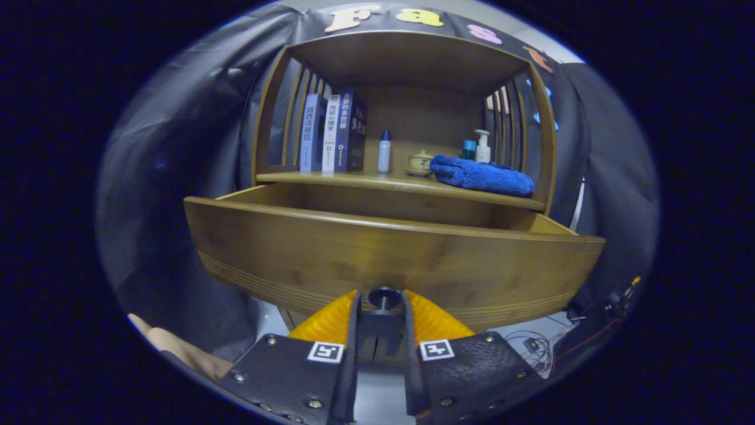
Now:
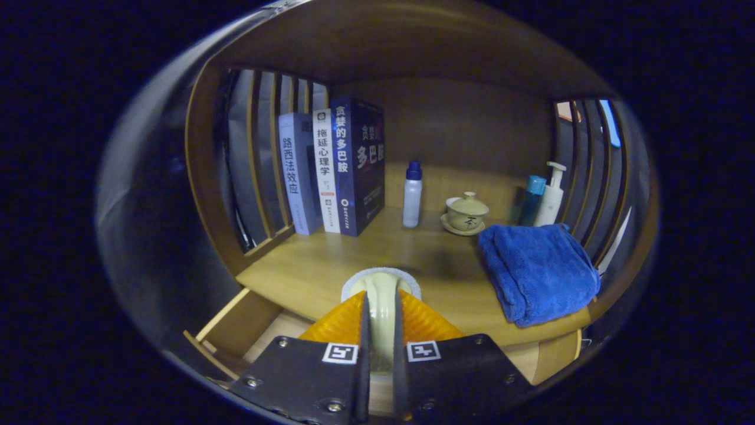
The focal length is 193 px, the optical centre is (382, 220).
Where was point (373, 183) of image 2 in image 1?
[358, 144]
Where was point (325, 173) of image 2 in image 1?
[330, 129]
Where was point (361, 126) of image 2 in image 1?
[356, 107]
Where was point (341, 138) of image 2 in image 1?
[345, 110]
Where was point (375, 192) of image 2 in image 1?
[358, 152]
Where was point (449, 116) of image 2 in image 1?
[410, 110]
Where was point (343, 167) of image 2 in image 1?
[343, 126]
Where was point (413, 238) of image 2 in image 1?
[384, 174]
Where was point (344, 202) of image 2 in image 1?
[341, 146]
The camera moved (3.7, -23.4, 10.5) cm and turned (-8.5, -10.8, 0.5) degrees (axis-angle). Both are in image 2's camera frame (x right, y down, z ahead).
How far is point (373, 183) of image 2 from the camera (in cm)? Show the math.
Match in image 1: (358, 144)
Lens distortion: too large to triangulate
Estimated depth ≈ 35.8 cm
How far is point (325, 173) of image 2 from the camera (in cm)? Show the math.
Match in image 1: (330, 129)
Lens distortion: too large to triangulate
Estimated depth ≈ 29.5 cm
